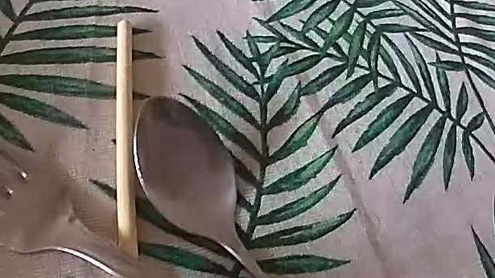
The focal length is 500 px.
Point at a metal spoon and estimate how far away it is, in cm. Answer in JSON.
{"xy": [183, 160], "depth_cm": 15.0}
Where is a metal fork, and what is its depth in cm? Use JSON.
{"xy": [17, 199], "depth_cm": 14.4}
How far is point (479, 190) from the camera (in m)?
0.174
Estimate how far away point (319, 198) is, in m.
0.160
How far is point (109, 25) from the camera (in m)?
0.177
